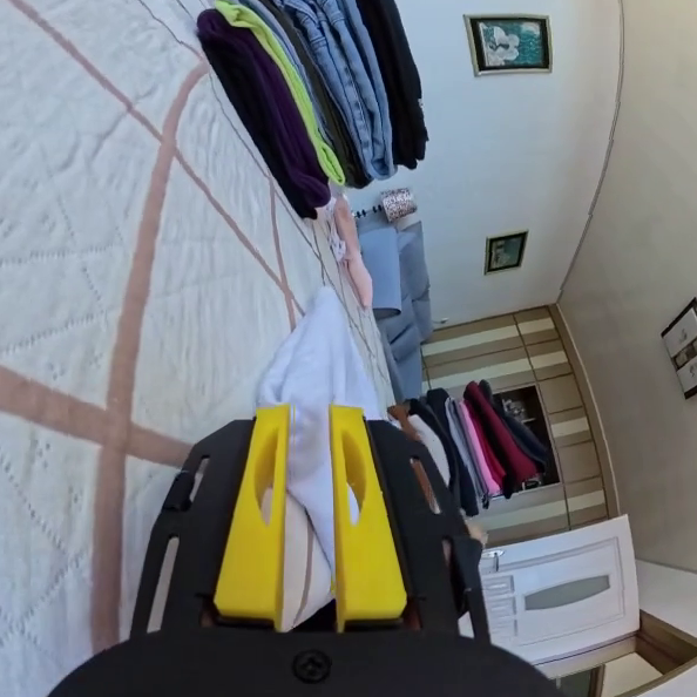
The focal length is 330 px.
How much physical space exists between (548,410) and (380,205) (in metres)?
2.96

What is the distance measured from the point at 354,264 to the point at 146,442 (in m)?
0.82

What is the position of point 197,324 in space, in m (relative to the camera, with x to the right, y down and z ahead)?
(-0.081, -0.015, 0.167)

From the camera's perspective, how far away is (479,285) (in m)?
3.59

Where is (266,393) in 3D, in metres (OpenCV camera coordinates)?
(-0.054, 0.029, 0.214)

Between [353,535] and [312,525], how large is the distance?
0.635ft

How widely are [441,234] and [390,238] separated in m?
0.71

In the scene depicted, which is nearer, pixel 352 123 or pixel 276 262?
pixel 276 262

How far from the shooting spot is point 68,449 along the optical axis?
0.07 m

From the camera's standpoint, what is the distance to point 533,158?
2205 mm

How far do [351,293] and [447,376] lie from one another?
3.42 metres

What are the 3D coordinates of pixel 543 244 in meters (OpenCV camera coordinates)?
(1.999, -1.119, 3.063)

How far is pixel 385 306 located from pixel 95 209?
213.7 centimetres

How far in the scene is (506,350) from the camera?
13.047 feet

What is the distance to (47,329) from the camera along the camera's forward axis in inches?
3.04

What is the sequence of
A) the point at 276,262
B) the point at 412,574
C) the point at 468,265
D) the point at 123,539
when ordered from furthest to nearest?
the point at 468,265
the point at 276,262
the point at 123,539
the point at 412,574

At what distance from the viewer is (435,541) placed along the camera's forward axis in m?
0.07

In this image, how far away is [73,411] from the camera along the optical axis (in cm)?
8.0

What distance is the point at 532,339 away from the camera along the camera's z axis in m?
3.94

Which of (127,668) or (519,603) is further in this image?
(519,603)

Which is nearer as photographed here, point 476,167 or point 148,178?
point 148,178

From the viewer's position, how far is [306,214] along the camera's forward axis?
55.7cm

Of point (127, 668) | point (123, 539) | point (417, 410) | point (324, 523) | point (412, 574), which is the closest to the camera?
point (127, 668)
